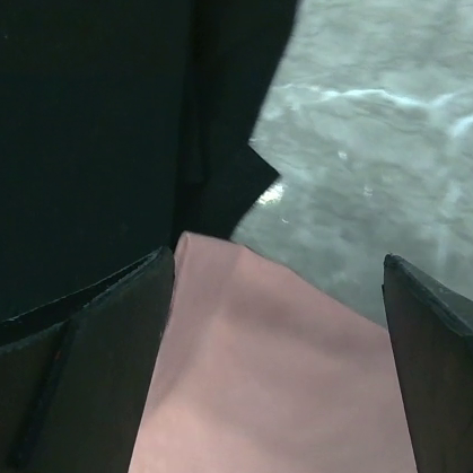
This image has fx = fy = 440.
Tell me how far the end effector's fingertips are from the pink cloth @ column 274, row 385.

approximately 87 mm

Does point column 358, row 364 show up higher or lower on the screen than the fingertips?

lower

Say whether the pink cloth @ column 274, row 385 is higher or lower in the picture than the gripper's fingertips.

lower

